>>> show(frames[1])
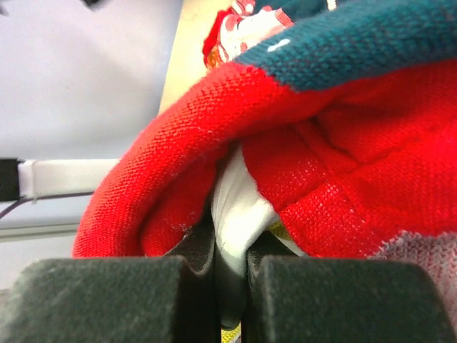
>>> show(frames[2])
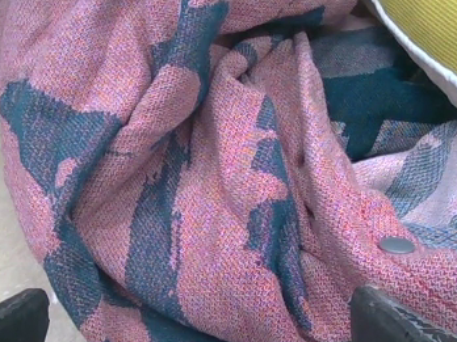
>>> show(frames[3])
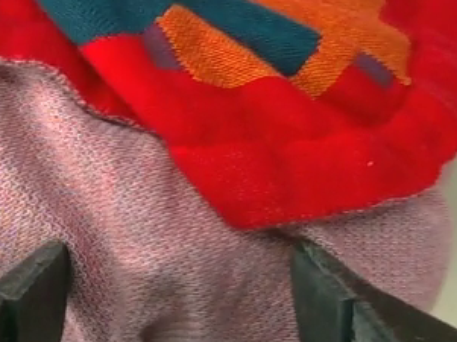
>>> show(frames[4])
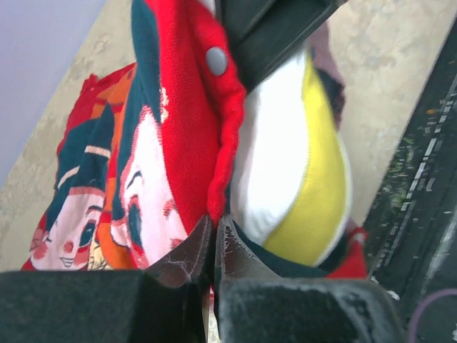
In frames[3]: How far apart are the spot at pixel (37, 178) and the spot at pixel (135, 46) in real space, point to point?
41 mm.
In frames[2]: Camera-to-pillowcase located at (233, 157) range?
202 mm.
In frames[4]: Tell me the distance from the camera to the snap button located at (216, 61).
145 mm.
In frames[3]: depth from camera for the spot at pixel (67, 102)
146 mm.
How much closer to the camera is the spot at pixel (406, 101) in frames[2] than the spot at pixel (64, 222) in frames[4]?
174 mm.
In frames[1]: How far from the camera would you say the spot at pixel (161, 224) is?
95 mm.
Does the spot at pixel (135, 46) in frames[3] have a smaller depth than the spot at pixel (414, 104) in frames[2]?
Yes.
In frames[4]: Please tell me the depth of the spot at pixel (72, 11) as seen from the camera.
607 mm.
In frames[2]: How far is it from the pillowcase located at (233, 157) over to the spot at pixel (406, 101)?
90 mm.
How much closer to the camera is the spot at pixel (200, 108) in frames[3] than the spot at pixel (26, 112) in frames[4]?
463 mm.
